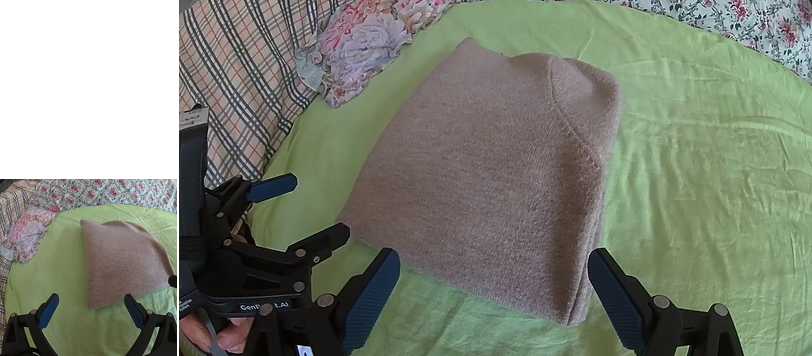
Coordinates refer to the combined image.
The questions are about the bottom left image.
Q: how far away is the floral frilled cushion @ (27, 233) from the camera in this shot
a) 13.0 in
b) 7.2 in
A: a) 13.0 in
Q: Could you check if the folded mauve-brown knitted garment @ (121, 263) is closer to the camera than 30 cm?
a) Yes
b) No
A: a) Yes
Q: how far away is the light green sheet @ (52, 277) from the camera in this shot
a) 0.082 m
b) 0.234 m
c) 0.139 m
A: b) 0.234 m
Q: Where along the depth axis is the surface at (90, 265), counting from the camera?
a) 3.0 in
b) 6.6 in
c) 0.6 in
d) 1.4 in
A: b) 6.6 in
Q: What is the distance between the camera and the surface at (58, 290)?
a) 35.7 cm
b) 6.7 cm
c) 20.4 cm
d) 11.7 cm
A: c) 20.4 cm
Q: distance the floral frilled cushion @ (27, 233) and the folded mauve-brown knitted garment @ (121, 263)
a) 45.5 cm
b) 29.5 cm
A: a) 45.5 cm
